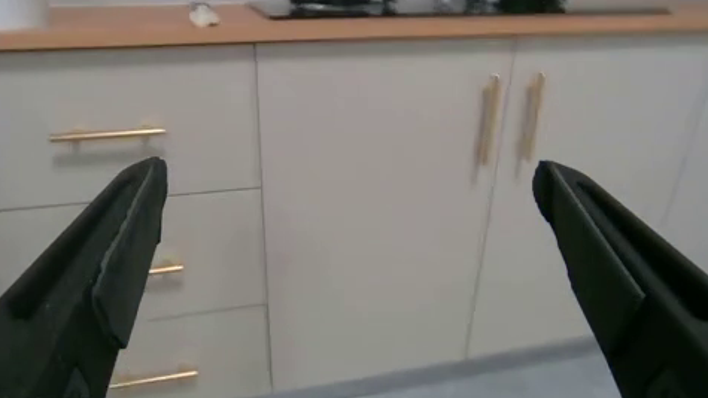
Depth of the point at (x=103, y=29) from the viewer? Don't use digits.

sixty-three centimetres

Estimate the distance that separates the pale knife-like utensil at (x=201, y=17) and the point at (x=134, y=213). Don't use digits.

sixty-nine centimetres

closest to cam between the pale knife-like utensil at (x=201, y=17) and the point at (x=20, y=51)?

the point at (x=20, y=51)

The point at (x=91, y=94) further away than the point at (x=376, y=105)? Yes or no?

no

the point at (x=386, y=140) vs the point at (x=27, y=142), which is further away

the point at (x=386, y=140)

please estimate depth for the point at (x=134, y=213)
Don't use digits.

nine centimetres

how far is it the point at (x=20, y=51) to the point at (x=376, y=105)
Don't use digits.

fifty-one centimetres

